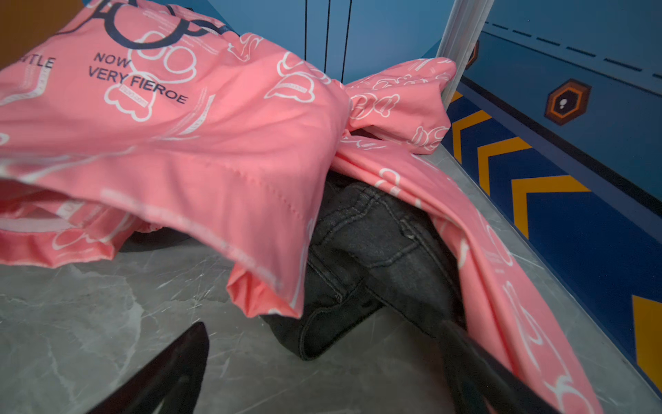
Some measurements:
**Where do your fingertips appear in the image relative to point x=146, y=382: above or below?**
above

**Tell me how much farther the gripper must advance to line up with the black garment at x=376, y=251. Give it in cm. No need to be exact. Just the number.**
3

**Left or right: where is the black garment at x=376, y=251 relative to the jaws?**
right

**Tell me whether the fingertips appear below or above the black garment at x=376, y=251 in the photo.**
below

